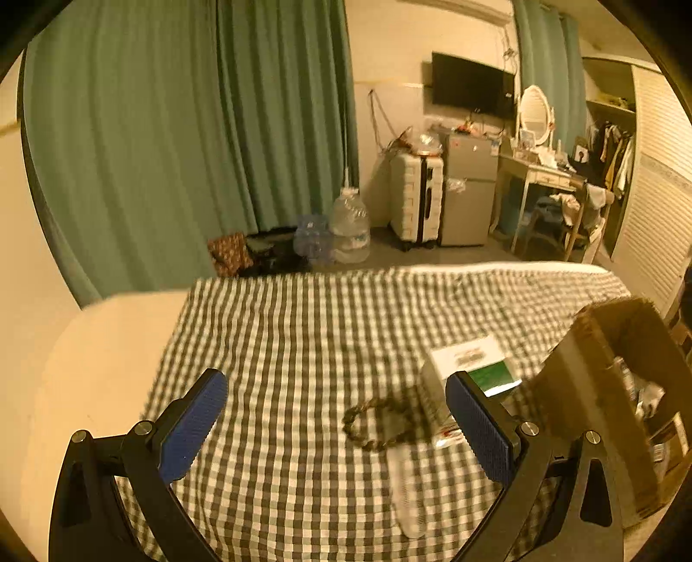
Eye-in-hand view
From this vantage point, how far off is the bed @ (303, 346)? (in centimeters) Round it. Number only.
37
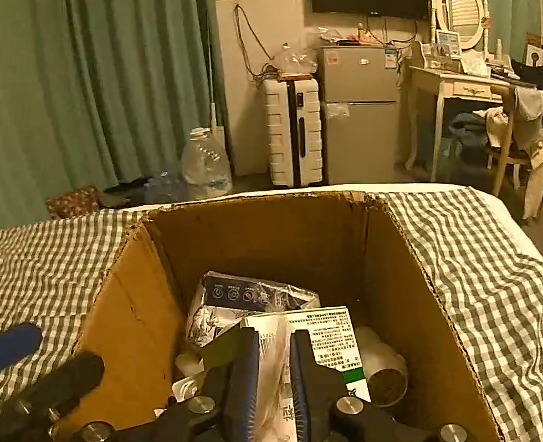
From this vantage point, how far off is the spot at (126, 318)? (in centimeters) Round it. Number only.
24
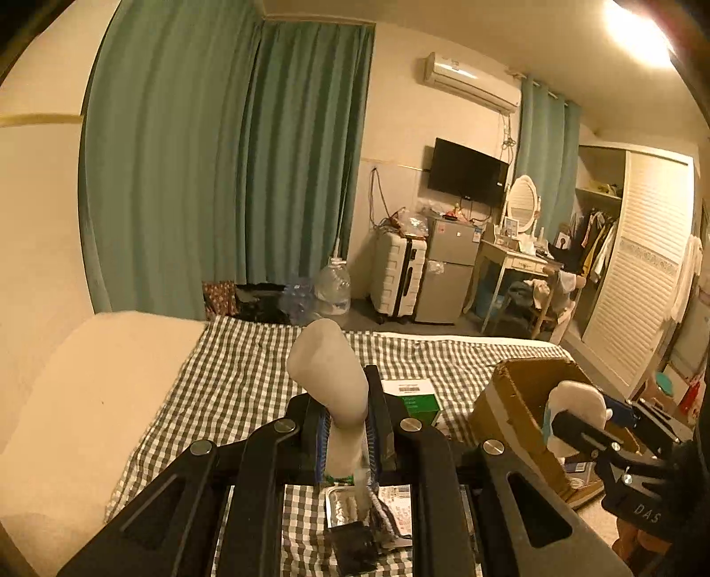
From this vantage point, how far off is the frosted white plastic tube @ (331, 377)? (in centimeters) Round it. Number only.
8
